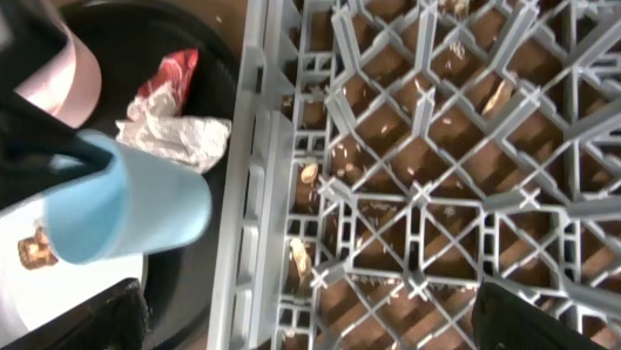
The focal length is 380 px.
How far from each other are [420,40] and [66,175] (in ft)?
0.730

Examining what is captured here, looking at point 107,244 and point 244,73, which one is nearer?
point 107,244

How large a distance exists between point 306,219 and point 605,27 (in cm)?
23.3

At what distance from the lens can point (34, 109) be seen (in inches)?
7.90

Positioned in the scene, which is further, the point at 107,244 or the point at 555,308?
the point at 555,308

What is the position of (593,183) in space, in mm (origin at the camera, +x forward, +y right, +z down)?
(263, 194, 6)

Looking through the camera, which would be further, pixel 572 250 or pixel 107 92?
pixel 107 92

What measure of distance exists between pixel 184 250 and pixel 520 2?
0.303 metres

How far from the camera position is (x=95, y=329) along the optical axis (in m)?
0.072

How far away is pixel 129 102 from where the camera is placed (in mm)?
366

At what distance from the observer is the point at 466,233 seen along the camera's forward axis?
0.858 ft

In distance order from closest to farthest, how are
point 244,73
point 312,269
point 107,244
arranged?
point 107,244
point 244,73
point 312,269

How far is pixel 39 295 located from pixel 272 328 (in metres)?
0.239

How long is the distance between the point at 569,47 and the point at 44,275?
0.484 m

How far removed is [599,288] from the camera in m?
0.253

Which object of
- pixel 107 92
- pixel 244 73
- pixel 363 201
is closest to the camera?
pixel 244 73

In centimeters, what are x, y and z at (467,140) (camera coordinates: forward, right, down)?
(29.0, 11.9, -2.6)

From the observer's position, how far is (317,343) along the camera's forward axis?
0.284 metres

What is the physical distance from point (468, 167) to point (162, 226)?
0.221m

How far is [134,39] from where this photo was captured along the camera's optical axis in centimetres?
37.7

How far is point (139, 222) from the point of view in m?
0.222

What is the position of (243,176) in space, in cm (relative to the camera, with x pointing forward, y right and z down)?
(22.7, -4.0, 0.1)

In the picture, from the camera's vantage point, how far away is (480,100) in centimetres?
28.9
